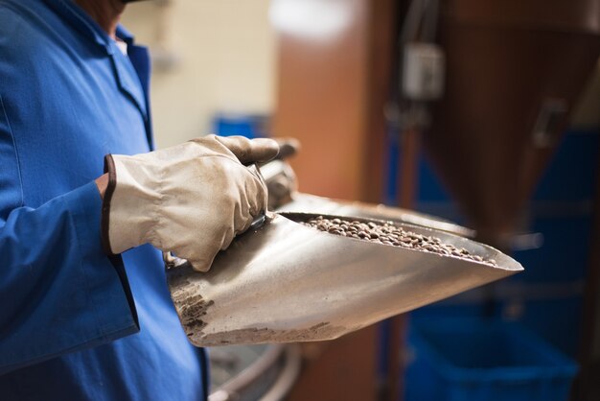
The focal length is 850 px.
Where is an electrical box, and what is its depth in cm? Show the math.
Location: (423, 72)
Opposite edges: (423, 100), (424, 43)
Size in the image = √((424 - 423)² + (100 - 43)²) = 57 px
Physical size ≈ 13.9 cm
Distance = focal length · physical size / size in the image = 850 · 13.9 / 57 = 207.3 cm
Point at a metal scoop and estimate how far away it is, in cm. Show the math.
Location: (316, 282)
Opposite edges: (173, 299), (515, 262)
Size in the image = √((515 - 173)² + (299 - 262)²) = 344 px
Physical size ≈ 44.7 cm
Distance = focal length · physical size / size in the image = 850 · 44.7 / 344 = 110.5 cm
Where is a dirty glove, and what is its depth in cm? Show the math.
Location: (184, 197)
Opposite edges: (102, 222), (276, 153)
Size in the image = √((276 - 102)² + (222 - 153)²) = 187 px
Physical size ≈ 23.5 cm
Distance = focal length · physical size / size in the image = 850 · 23.5 / 187 = 106.8 cm
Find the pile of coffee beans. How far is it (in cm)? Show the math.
Location: (391, 237)
Opposite edges: (305, 222), (495, 262)
Size in the image = √((495 - 305)² + (262 - 222)²) = 194 px
Physical size ≈ 27.2 cm
Distance = focal length · physical size / size in the image = 850 · 27.2 / 194 = 119.2 cm
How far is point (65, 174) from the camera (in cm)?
117.1
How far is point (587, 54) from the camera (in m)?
2.146
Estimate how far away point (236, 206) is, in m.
1.084
